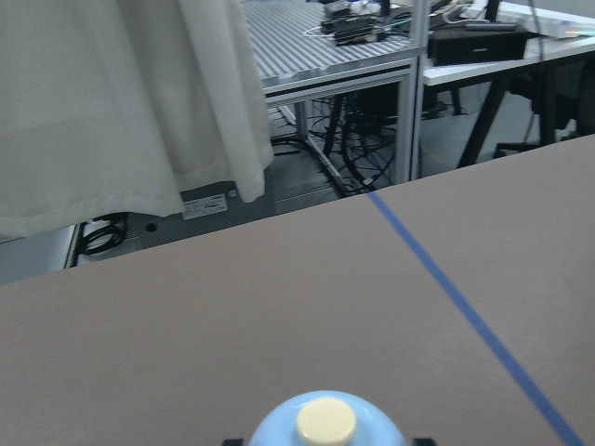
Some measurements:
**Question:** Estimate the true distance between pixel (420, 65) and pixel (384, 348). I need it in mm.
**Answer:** 771 mm

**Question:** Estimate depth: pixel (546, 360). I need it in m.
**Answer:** 0.288 m

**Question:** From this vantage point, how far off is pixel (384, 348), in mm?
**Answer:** 312 mm

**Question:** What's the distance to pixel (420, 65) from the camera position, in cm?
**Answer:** 92.0 cm

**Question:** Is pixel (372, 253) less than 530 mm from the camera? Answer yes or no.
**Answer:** yes

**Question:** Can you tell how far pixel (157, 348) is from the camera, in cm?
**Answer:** 33.9 cm

